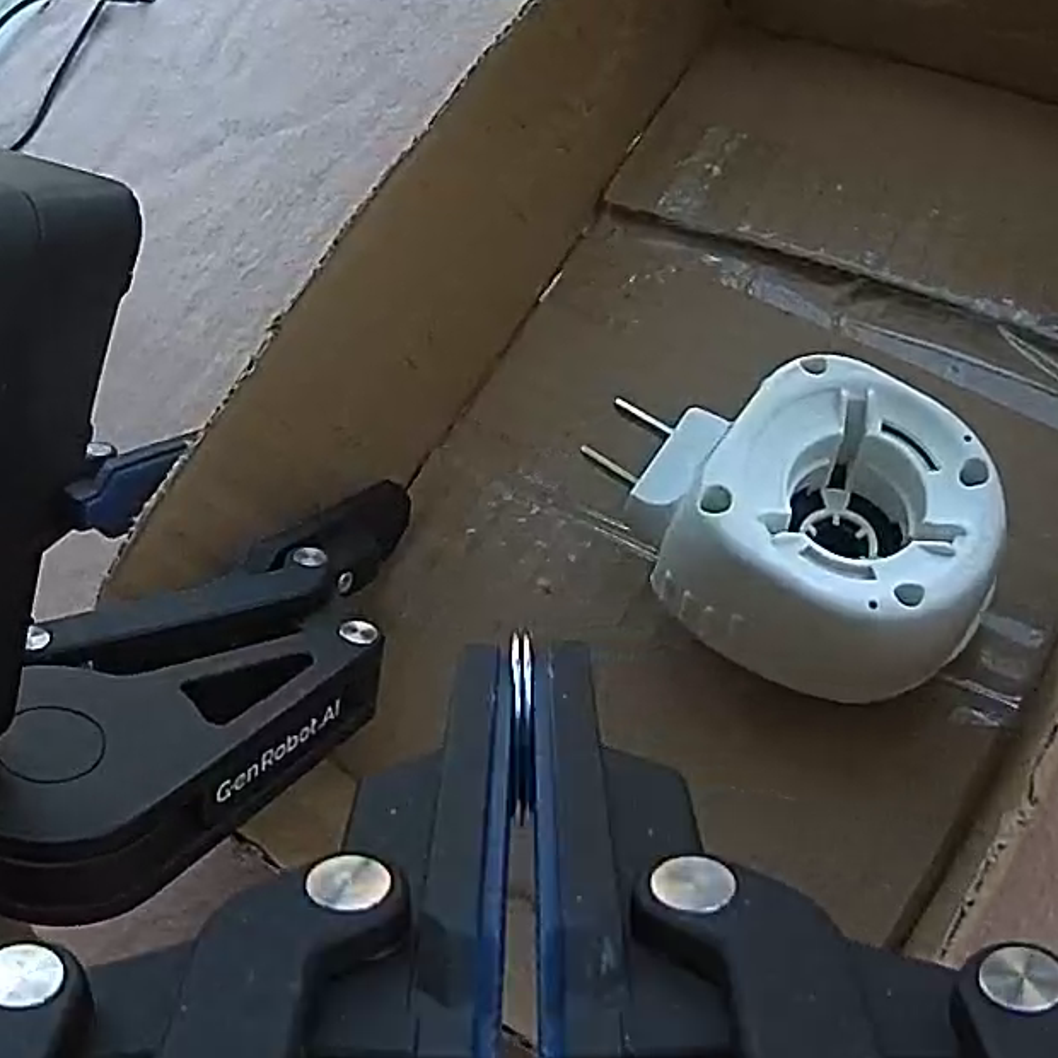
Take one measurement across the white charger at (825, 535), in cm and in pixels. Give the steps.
Real size ≈ 5.9 cm
Opposite edges: (756, 393), (902, 692)
Apparent size = sqrt((902 - 756)^2 + (692 - 393)^2) = 333 px
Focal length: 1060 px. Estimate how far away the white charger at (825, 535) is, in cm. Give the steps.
Distance from the camera = focal length * real size / apparent size = 1060 * 5.9 / 333 = 18.8 cm
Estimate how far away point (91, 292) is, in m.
0.122
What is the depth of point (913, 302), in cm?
24.1
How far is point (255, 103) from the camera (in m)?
0.372
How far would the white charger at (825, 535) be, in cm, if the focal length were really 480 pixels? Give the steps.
Distance from the camera = focal length * real size / apparent size = 480 * 5.9 / 333 = 8.5 cm
